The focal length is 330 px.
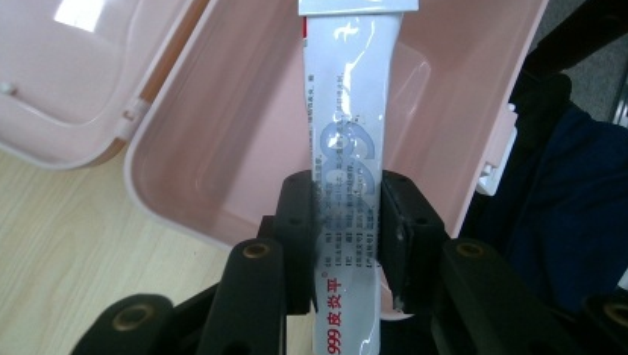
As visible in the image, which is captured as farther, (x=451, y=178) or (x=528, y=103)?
(x=528, y=103)

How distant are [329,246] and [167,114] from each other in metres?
0.116

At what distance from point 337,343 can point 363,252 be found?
0.031m

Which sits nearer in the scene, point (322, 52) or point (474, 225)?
point (322, 52)

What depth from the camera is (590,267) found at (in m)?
0.320

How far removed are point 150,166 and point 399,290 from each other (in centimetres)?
13.7

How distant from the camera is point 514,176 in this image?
0.366 metres

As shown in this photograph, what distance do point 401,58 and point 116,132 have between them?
246mm

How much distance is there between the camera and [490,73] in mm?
206

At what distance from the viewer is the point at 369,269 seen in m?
0.097

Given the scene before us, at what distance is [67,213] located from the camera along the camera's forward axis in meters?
0.250

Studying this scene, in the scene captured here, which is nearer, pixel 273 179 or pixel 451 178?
pixel 451 178

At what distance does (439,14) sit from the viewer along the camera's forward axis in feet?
0.849

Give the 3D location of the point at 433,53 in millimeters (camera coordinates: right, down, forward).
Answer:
(108, -112, 296)

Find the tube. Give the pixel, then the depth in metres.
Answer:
[346,125], 0.091 metres

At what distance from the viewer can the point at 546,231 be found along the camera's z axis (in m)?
0.333

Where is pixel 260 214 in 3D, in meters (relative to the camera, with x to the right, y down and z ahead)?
(-0.044, 0.031, 0.272)

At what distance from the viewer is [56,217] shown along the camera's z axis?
24.9cm
